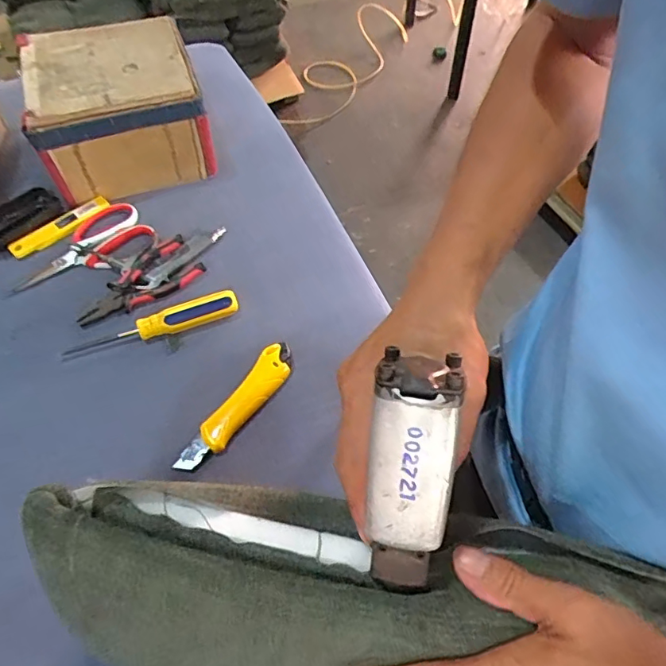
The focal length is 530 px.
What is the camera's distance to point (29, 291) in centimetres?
64.5

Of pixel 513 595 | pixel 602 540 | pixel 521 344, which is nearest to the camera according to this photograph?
pixel 513 595

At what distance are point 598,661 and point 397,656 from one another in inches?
3.90

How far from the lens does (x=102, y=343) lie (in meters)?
0.593

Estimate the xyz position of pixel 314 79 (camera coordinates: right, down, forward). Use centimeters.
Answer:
(-7.7, -105.0, 216.7)

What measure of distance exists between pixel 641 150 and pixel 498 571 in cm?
21.9

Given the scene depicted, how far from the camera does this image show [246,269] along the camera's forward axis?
25.93 inches

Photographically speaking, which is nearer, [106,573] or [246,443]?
[106,573]

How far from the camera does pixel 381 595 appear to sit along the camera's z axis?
0.282 metres

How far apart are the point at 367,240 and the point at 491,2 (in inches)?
34.52

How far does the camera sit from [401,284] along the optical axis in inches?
66.43

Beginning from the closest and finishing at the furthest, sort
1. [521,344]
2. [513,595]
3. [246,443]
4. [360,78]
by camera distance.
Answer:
[513,595] → [521,344] → [246,443] → [360,78]

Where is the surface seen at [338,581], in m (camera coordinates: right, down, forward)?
(0.003, 0.137, 0.290)

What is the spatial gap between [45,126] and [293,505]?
56.5cm

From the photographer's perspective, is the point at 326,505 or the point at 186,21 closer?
the point at 326,505

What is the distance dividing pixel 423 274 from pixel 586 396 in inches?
4.55

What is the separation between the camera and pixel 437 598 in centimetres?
28.1

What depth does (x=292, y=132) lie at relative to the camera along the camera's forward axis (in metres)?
1.950

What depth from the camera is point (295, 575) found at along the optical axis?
0.291 meters

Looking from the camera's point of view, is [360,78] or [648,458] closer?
[648,458]

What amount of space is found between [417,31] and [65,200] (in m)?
2.124

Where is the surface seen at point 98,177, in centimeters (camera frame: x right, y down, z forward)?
(-31.1, -20.7, 69.5)

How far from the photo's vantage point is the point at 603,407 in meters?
0.287
